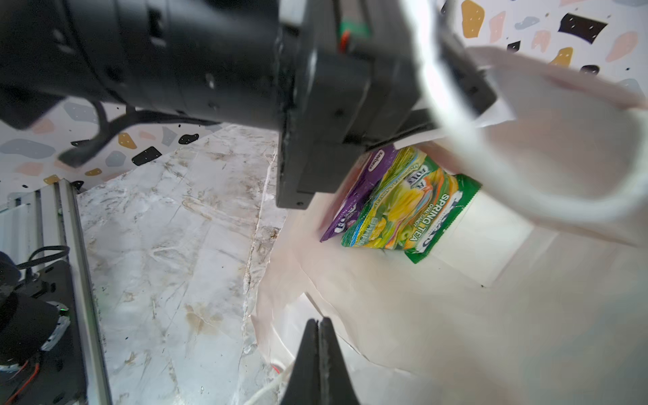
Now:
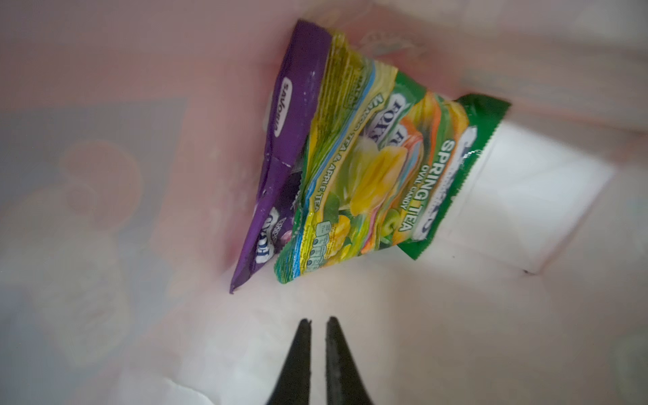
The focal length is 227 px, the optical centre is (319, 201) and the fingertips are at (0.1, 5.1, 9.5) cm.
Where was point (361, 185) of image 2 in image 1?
[397, 204]
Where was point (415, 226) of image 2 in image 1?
[419, 240]
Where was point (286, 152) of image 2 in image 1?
[372, 178]
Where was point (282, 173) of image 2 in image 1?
[367, 188]
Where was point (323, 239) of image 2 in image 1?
[372, 227]
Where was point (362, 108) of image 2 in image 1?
[408, 167]
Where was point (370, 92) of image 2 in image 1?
[413, 161]
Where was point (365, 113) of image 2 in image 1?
[409, 170]
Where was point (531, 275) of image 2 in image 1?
[485, 288]
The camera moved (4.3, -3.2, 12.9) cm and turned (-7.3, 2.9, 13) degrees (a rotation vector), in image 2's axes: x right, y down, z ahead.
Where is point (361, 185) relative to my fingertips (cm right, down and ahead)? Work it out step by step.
Same point in image 1: (397, 204)
Lens distortion: small, but non-square pixels can throw off triangulation
Depth ≈ 13.0 cm
Right of the camera = (x - centre x) * depth / focal length = (361 - 319) * 13.0 / 227 = 2.4 cm
Down from the camera = (y - centre y) * depth / focal length = (185 - 201) * 13.0 / 227 = -0.9 cm
Offset = (right, down, depth) - fingertips = (2.4, -0.9, 13.0) - (0.1, 5.1, 9.5) = (2.3, -6.0, 3.5) cm
If I closed now, would that point be between the fingertips? no
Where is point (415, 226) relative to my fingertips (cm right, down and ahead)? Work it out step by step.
Same point in image 1: (419, 240)
Lens distortion: small, but non-square pixels can throw off triangulation
Depth ≈ 17.1 cm
Right of the camera = (x - centre x) * depth / focal length = (415 - 319) * 17.1 / 227 = 7.2 cm
Down from the camera = (y - centre y) * depth / focal length = (226 - 201) * 17.1 / 227 = 1.9 cm
Offset = (right, down, depth) - fingertips = (7.2, 1.9, 17.1) - (0.1, 5.1, 9.5) = (7.1, -3.2, 7.6) cm
If I closed now, would that point be between the fingertips? no
